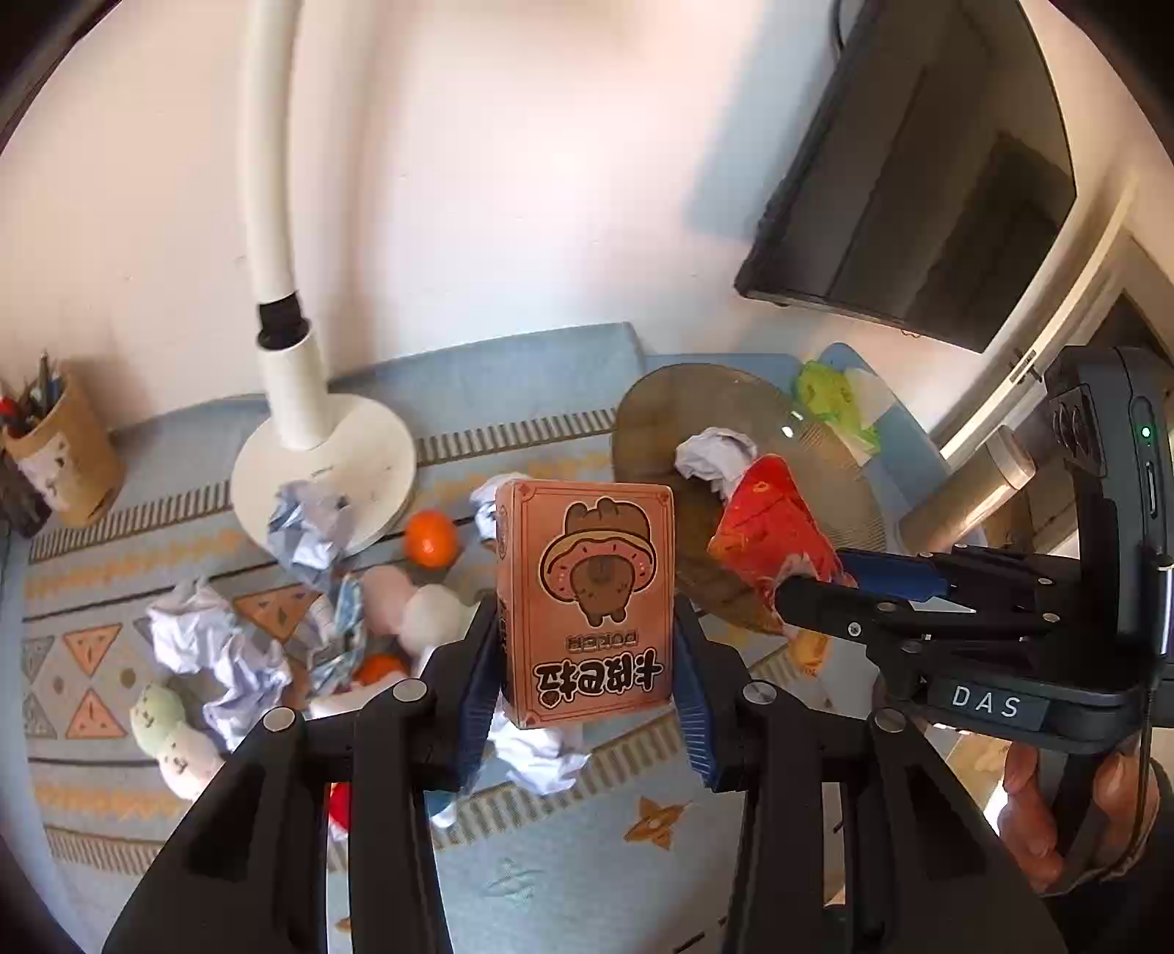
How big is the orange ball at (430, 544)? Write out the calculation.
Real size ≈ 4.2 cm
Endpoints: (429, 508), (432, 571)
Size in pixels = √((432 − 429)² + (571 − 508)²) = 63 px
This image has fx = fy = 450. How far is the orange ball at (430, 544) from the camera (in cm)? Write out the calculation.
Distance = focal length × real size / size in pixels = 450 × 4.2 / 63 = 30.0 cm
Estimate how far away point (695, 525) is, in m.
0.386
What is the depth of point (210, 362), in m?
0.281
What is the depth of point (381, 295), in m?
0.324
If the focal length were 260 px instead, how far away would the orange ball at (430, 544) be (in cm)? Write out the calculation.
Distance = focal length × real size / size in pixels = 260 × 4.2 / 63 = 17.3 cm
